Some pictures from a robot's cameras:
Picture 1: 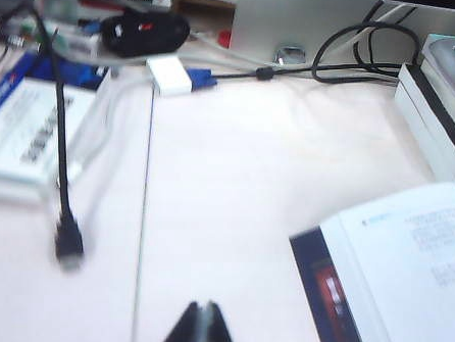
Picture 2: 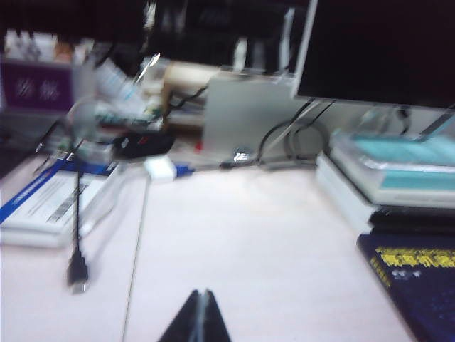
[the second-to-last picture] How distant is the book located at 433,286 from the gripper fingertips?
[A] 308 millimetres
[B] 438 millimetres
[A]

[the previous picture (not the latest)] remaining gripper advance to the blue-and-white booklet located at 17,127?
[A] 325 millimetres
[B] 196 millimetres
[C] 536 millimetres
[A]

